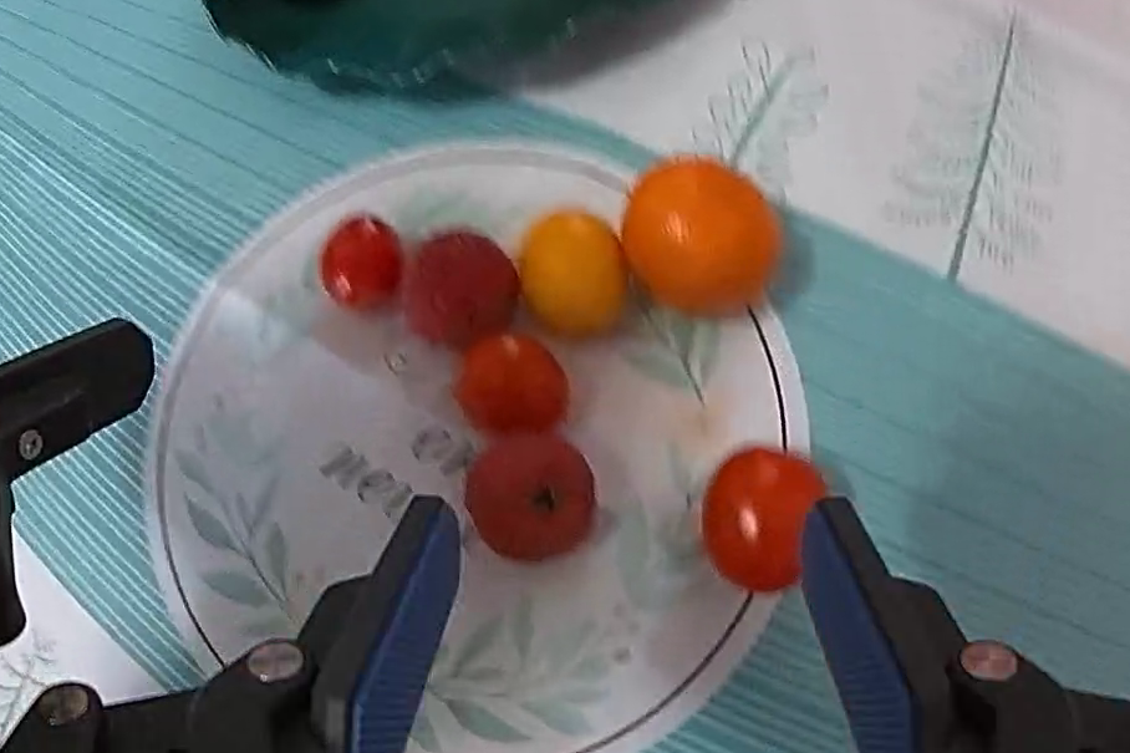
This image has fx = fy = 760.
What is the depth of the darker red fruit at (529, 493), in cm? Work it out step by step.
True size ≈ 3.2 cm
Opposite edges: (523, 433), (537, 562)
Size in pixels = sqrt((537 - 523)^2 + (562 - 433)^2) = 130 px
Distance = focal length * true size / size in pixels = 760 * 3.2 / 130 = 18.7 cm
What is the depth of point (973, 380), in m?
0.21
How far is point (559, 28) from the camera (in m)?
0.25
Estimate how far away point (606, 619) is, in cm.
18.7
